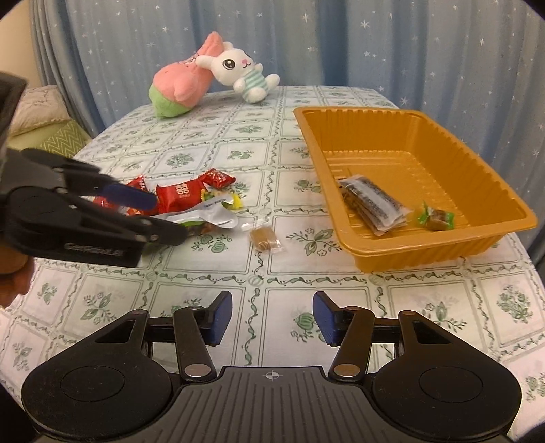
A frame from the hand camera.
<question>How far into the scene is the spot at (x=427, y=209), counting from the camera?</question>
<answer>The spot at (x=427, y=209) sits about 234 millimeters away.</answer>
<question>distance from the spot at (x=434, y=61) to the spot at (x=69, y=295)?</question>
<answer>Looks like 1007 millimeters.</answer>
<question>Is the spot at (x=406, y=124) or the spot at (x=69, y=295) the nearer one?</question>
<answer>The spot at (x=69, y=295), it seems.</answer>
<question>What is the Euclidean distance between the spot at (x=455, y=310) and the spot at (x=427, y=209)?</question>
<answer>approx 113 millimeters</answer>
